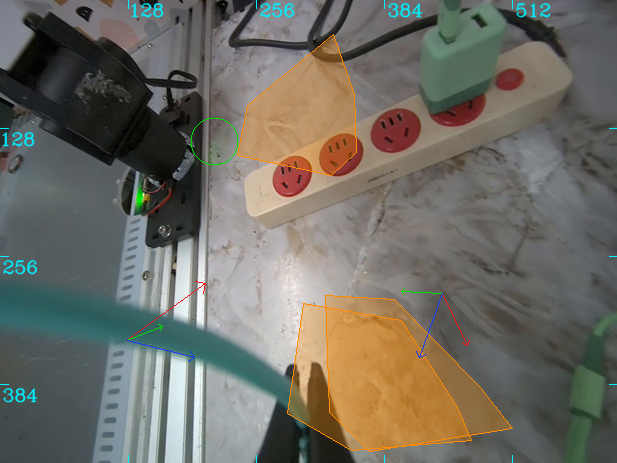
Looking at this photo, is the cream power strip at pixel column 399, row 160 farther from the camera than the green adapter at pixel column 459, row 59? Yes.
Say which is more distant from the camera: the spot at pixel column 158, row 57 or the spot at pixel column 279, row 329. The spot at pixel column 158, row 57 is deeper.
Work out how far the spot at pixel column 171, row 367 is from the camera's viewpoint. It's about 9.6 inches away.
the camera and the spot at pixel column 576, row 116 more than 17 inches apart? No.
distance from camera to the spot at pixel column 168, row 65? 16.4 inches from the camera.
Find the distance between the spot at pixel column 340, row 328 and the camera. Close to 7.9 inches.
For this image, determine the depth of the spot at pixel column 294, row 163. Roughly 8.9 inches.
